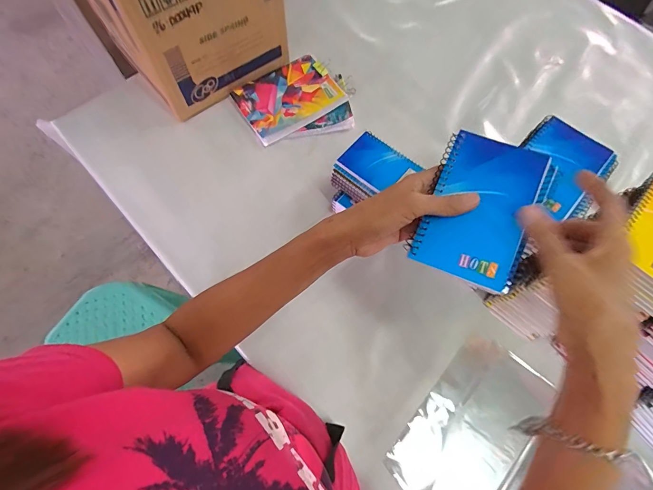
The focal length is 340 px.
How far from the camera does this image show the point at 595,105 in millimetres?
714

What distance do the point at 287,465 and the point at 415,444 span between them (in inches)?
11.81

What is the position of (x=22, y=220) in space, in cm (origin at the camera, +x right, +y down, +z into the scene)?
(-122.2, -10.0, 136.5)

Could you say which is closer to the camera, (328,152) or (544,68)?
(328,152)

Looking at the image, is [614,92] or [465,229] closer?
[465,229]

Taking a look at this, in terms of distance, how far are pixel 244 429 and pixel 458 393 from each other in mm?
386

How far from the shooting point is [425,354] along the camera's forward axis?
0.543m

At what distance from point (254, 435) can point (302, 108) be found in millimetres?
589

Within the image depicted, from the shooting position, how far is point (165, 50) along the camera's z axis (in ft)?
1.800

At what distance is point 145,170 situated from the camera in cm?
65.8

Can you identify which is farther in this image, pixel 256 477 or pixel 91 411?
pixel 256 477

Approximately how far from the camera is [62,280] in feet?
4.502

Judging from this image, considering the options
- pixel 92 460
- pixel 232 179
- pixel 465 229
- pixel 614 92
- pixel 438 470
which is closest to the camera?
pixel 92 460

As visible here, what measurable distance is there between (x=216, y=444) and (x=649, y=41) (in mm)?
1244

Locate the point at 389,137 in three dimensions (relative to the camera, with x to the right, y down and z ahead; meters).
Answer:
(0.126, -0.215, 0.677)

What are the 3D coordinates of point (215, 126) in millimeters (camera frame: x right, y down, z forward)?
(-218, -232, 666)

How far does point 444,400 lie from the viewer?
0.516 meters

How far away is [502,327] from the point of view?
0.564m

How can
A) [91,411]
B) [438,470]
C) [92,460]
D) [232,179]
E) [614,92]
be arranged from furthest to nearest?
1. [614,92]
2. [232,179]
3. [438,470]
4. [91,411]
5. [92,460]

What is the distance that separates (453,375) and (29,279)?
1618mm

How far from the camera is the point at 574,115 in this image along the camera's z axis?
0.708 m

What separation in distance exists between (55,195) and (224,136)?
1.139 metres

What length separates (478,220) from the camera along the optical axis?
29.6 cm
